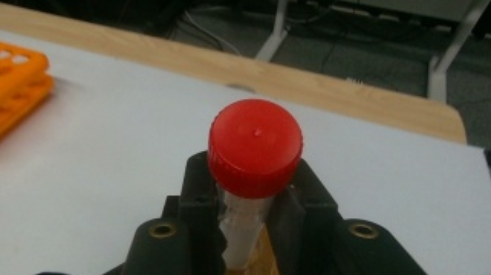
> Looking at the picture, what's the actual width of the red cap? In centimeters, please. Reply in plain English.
Maybe 2.2 centimeters.
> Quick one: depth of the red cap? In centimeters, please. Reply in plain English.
Looks like 8.0 centimeters.
